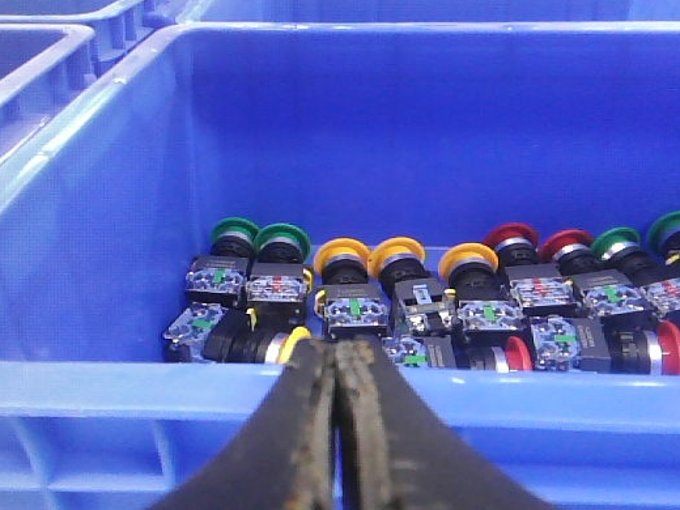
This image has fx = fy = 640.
As seen in the photo, which lies farther from the camera: point 578,113 or point 589,417? point 578,113
Measure the straight-line distance from point 578,113 to point 528,352. No need to be exact. Say it as you would aloud. sixteen centimetres
How much distance separates the camera from point 7,185? No need to be exact. Say it as you would aloud. twenty-one centimetres
Along the viewing direction, how far away is point 122,425? No need to be exact. Say it as you would aloud. fourteen centimetres
